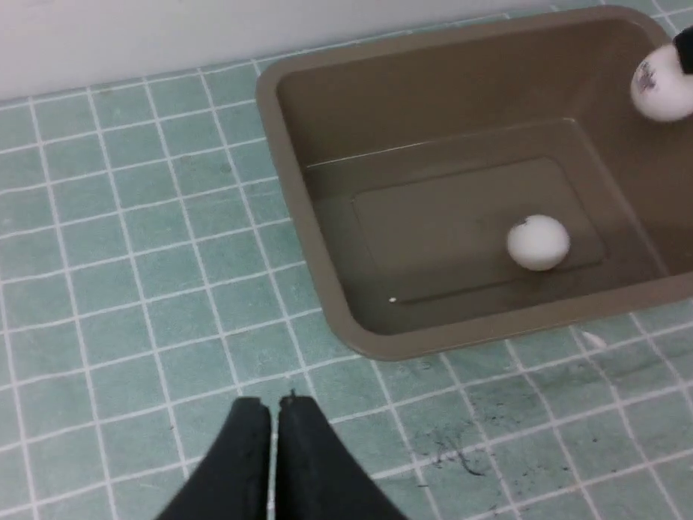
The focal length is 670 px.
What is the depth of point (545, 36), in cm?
49.0
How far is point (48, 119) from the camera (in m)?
0.56
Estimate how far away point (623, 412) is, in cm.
45.0
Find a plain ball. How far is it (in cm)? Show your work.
Position in the image: (536, 242)
Opposite edges: (523, 220), (554, 266)
Apparent size = √((554 - 523)² + (266 - 220)²) = 55 px
Actual size ≈ 3.9 cm
Distance from the camera = focal length · actual size / apparent size = 670 · 3.9 / 55 = 47.5 cm
